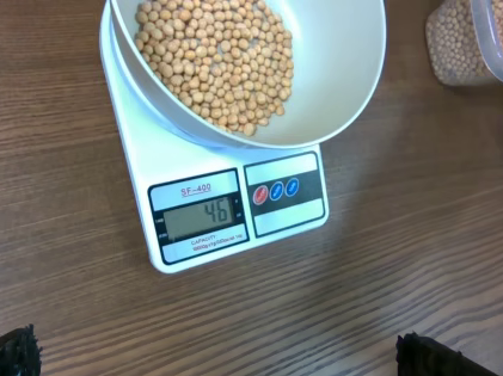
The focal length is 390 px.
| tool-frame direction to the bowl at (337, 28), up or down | up |
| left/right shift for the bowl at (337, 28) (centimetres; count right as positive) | 7.4 |
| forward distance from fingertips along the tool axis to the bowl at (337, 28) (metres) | 0.219 |
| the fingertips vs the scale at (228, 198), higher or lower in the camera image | lower |
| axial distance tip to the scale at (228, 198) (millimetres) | 184 |
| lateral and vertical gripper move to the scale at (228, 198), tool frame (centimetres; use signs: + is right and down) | [0.1, 3.9] |
